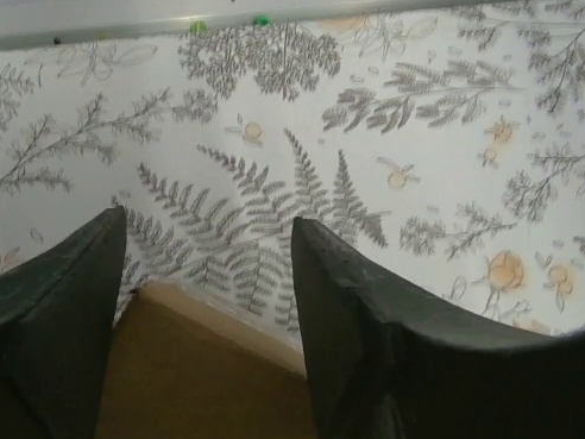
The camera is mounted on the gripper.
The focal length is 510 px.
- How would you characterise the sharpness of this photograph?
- The photograph is somewhat soft and grainy, with little fine detail.
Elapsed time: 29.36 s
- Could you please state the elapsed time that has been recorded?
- The recorded elapsed time is 29.36 seconds.
- Tell me the sideways distance I'd have to cover to line up with the metal rail @ 189,0.
- Left 1.4 centimetres.
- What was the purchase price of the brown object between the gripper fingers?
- The price of the object cannot be determined from the photograph.
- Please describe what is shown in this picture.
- Two dark gripper fingers are positioned around a brown, box-like object in front of a pale surface patterned with ferns, leafy sprigs and small orange motifs, with a light-coloured rail or edge along the top.
- Robot, how far forward along the approach axis is the metal rail @ 189,0 from your fingertips?
- 15.4 centimetres.
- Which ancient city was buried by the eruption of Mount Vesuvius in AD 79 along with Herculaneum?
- The city of Pompeii was buried along with Herculaneum.
